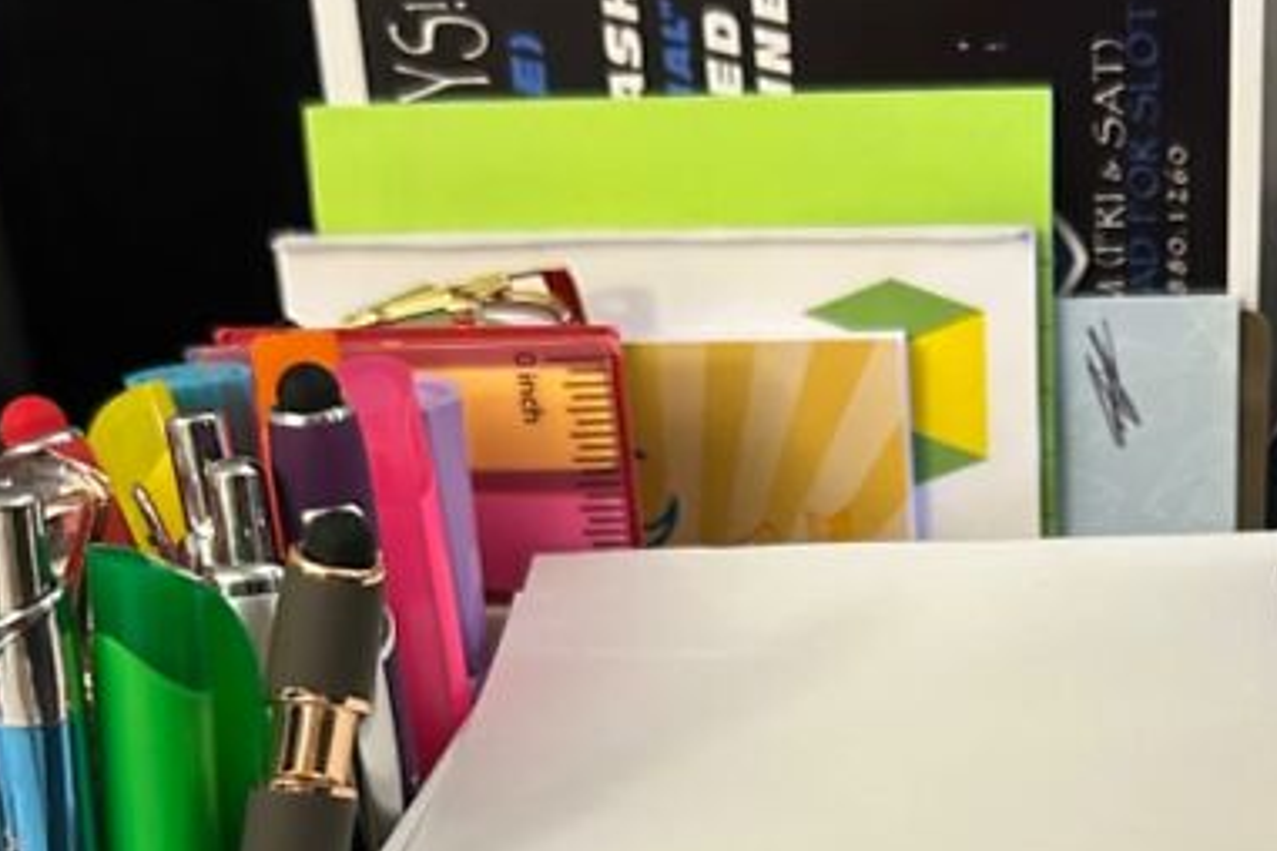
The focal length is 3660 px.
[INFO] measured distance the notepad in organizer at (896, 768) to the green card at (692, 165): 10.8 cm
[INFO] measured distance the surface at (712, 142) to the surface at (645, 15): 2.4 cm
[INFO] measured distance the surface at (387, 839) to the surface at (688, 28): 13.7 cm
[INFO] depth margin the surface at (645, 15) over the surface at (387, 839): 8.5 cm
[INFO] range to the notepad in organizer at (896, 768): 39.1 cm
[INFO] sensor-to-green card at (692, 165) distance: 46.2 cm
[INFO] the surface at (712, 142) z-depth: 46.1 cm
